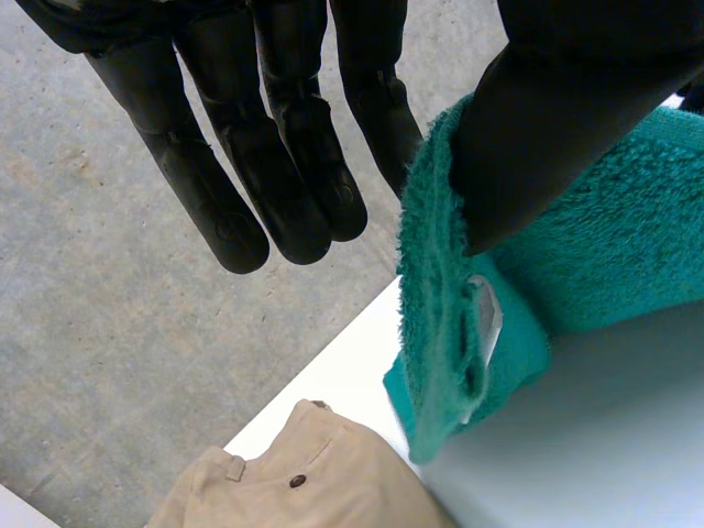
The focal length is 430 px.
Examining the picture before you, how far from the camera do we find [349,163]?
26.38 inches

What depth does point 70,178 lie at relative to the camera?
1.735ft

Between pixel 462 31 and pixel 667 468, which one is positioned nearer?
pixel 667 468

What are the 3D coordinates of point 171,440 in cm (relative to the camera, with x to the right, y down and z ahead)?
(-25.0, 23.8, 58.9)

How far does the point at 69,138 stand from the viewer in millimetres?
525

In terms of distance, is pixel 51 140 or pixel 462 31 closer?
pixel 51 140

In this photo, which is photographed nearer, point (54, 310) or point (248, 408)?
point (54, 310)

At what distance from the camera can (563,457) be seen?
0.915ft

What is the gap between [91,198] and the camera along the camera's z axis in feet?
1.766

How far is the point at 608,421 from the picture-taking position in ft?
0.913

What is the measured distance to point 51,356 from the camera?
53.2 centimetres

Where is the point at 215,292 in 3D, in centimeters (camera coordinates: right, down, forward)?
(-19.2, 3.4, 60.2)

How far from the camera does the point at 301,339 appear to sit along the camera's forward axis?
65.3 centimetres

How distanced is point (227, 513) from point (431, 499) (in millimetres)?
177

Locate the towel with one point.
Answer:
(616,254)

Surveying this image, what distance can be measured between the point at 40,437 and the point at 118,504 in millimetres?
134

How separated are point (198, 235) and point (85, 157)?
0.164 m

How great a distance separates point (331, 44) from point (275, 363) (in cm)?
48.3
